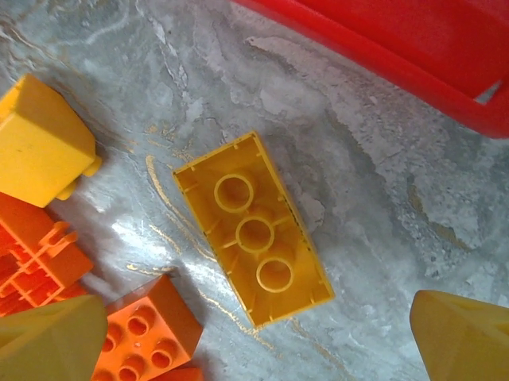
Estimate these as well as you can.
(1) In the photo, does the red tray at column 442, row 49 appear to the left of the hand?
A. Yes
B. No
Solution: B
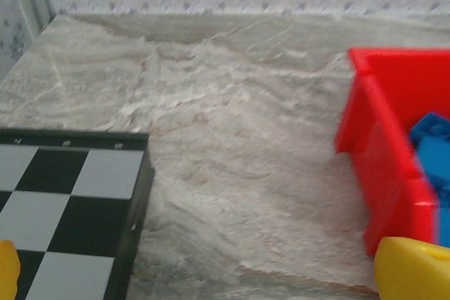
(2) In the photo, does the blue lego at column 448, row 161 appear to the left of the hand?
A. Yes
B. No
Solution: B
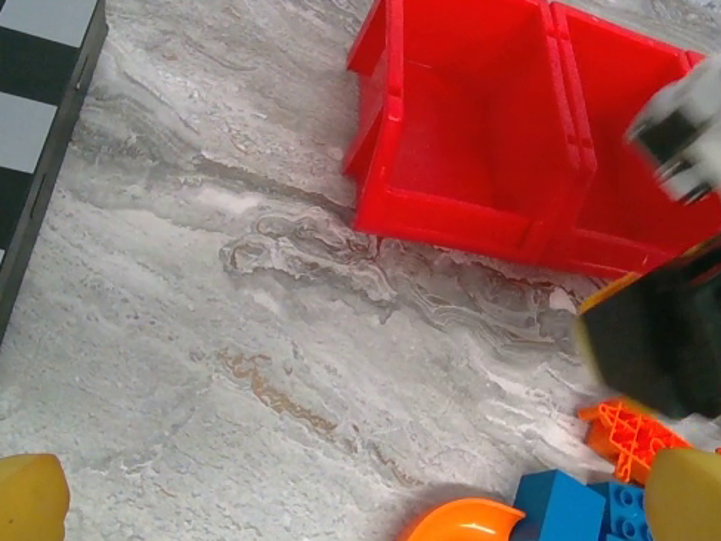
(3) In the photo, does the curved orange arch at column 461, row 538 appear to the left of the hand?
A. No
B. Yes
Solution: A
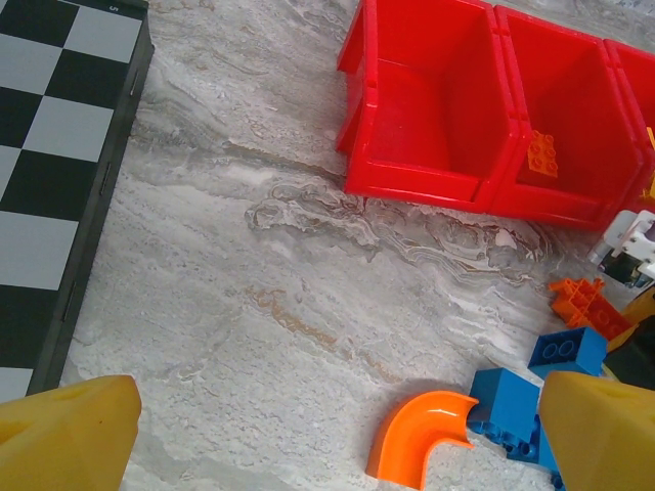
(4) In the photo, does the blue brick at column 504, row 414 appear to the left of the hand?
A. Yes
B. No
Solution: B
